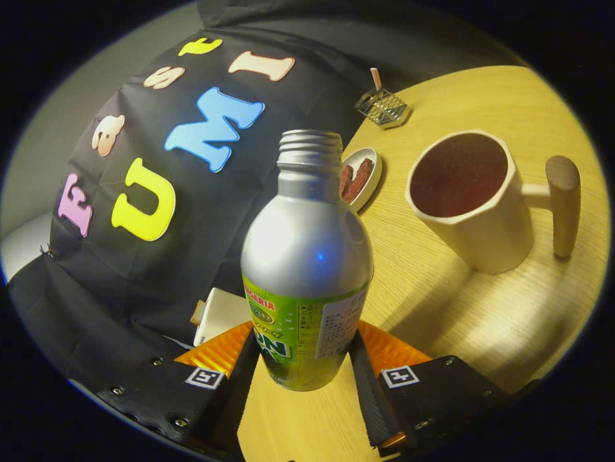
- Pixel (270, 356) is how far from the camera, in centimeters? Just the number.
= 10.5
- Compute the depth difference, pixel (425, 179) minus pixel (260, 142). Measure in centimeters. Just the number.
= -56.9
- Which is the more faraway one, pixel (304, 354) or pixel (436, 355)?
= pixel (436, 355)
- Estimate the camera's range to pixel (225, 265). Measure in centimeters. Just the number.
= 72.8
